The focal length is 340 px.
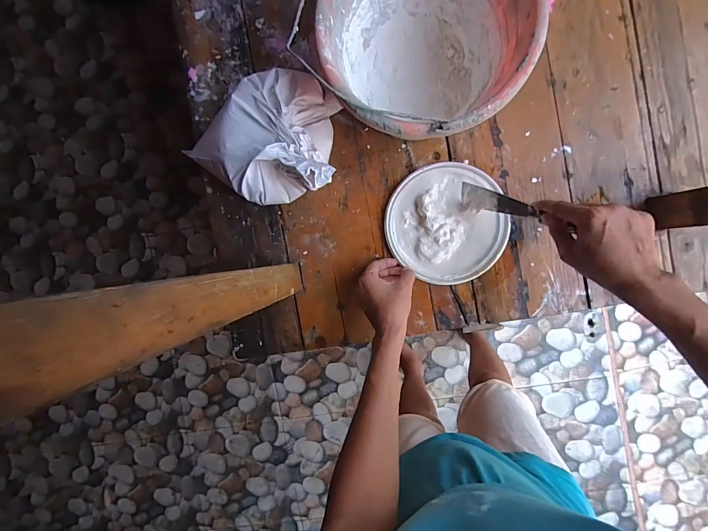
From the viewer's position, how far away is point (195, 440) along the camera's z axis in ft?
4.44

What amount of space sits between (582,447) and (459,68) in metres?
1.33

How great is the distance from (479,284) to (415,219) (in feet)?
0.46

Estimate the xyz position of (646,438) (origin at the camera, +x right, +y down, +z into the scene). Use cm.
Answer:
(101.9, 60.3, 121.1)

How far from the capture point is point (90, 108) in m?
1.28

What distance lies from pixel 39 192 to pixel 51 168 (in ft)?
0.35

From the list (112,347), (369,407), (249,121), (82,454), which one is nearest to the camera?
(112,347)

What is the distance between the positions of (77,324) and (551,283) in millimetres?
552

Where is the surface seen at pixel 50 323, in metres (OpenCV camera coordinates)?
(-0.124, 0.024, 0.139)

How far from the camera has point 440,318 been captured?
53.5 centimetres

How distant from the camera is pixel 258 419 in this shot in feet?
4.35

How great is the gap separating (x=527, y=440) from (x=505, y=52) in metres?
0.56

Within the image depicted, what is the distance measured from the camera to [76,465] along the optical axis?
4.622 ft

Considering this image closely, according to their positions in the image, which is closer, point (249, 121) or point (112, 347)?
point (112, 347)

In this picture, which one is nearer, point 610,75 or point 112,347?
point 112,347

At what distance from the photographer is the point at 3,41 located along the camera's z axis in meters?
1.28

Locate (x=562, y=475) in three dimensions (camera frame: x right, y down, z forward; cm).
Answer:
(30.0, 30.3, 49.9)

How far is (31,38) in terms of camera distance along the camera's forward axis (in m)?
1.30

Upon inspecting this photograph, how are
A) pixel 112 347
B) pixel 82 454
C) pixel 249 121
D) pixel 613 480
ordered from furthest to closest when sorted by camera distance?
1. pixel 82 454
2. pixel 613 480
3. pixel 249 121
4. pixel 112 347

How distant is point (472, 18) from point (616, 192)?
0.32 meters

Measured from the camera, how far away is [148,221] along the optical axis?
134.8 centimetres

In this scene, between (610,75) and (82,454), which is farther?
(82,454)

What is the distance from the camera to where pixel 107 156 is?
52.69 inches
